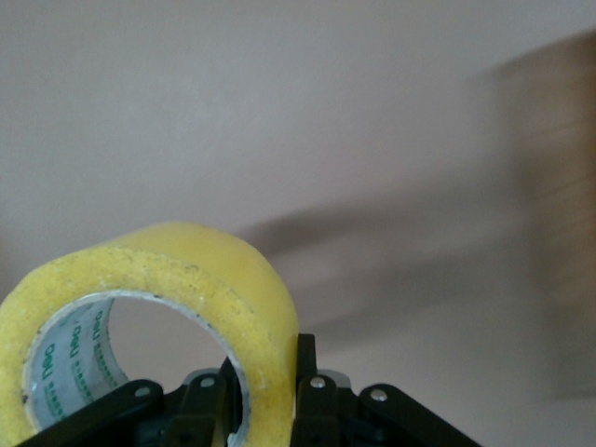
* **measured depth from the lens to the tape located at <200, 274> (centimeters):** 12
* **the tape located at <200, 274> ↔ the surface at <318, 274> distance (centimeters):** 19
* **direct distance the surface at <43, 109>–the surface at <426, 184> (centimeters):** 32
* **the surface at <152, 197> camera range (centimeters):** 31
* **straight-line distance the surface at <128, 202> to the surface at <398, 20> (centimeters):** 26
